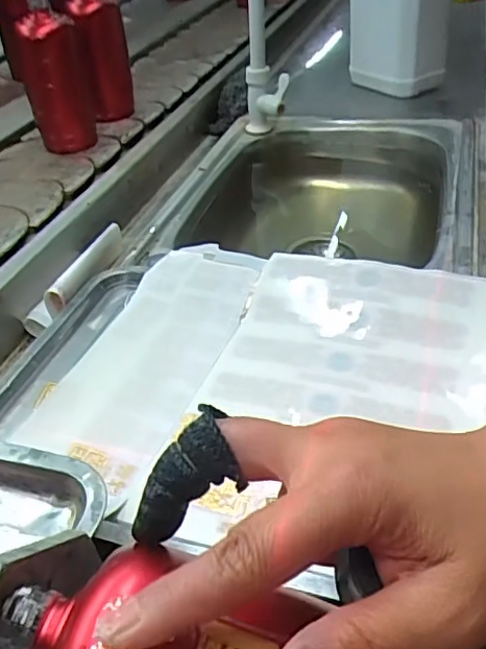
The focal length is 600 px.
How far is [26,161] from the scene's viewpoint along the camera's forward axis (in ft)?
2.679

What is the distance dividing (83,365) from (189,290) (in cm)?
12.4

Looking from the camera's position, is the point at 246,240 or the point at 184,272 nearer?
the point at 184,272

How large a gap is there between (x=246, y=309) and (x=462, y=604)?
378mm

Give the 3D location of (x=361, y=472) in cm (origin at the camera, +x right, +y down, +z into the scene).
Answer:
(3.7, 4.6, 18.8)

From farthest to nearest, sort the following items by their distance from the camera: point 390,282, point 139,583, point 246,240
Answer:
point 246,240 > point 390,282 > point 139,583

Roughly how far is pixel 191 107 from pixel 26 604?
83.3 centimetres

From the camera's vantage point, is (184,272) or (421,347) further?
(184,272)

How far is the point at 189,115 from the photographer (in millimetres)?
925

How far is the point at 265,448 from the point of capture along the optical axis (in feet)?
0.699

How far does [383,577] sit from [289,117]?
0.848 meters

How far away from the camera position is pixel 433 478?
0.632ft

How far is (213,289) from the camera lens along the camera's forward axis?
55.8cm

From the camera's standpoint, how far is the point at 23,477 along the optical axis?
34.3 cm

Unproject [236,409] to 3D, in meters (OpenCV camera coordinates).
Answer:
(-0.005, 0.064, 0.449)

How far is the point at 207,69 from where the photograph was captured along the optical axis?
3.698 ft

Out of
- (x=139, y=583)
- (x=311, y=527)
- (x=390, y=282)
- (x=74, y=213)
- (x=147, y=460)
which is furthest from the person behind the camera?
(x=74, y=213)

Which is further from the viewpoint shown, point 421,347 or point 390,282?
point 390,282

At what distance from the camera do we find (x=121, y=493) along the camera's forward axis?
386mm

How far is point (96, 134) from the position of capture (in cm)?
89.5

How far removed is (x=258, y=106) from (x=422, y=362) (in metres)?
0.585

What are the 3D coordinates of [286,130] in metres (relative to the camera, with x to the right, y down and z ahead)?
(0.069, -0.308, 0.953)

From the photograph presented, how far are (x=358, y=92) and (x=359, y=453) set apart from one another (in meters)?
1.028
